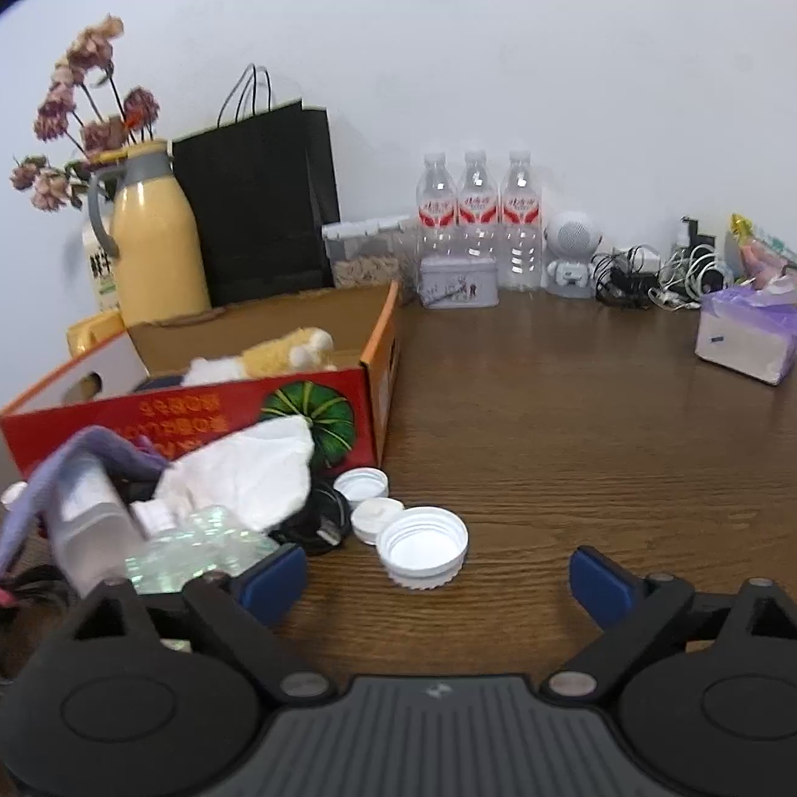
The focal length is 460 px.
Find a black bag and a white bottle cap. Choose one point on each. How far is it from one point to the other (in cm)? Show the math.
Black bag: at (257, 178), depth ≈ 54.5 cm
White bottle cap: at (424, 546), depth ≈ 19.6 cm
Offset in the image plane ≈ 50.4 cm
Depth offset = 54.5 - 19.6 = 34.9 cm
Total distance = √(offset in the image plane² + depth offset²) = √(50.4² + 34.9²) = 61.3 cm
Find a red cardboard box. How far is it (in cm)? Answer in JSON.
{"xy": [346, 402], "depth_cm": 24.1}
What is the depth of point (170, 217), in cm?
48.0
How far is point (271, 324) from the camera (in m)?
0.439
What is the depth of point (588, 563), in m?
0.124
